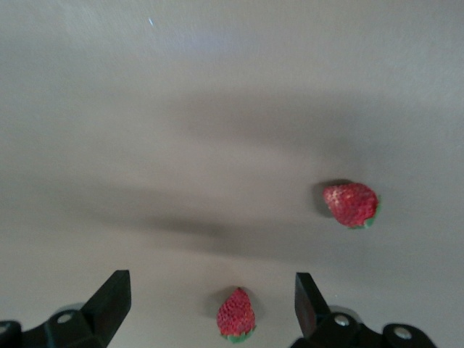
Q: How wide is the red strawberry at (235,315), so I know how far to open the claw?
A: The red strawberry at (235,315): about 0.031 meters.
